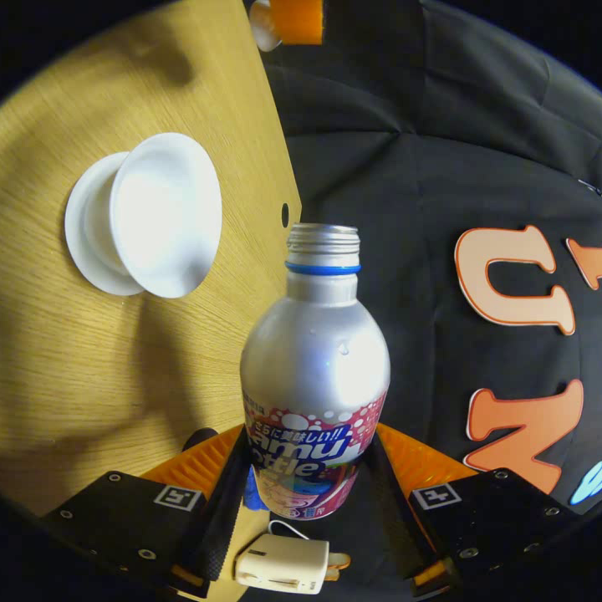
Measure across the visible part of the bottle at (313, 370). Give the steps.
Actual span ≈ 5.6 cm
Endpoints: (240, 378), (389, 363)
Span in the image = √((389 − 240)² + (378 − 363)²) = 150 px
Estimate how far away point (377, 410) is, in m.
0.10
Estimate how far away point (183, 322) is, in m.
0.24
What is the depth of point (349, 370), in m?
0.09
